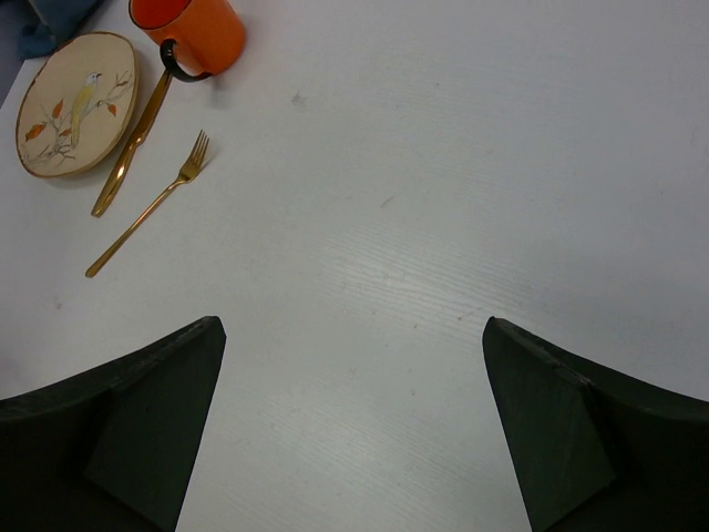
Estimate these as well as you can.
**Suppose a half-photo thumbnail must include the orange mug. Which half, left or right, should it show?
(A) left
(B) right**
A

**If the arm reached for the image centre instead of the orange mug, which way would it need to shift to reach the orange mug, right or left?
(A) left
(B) right**
A

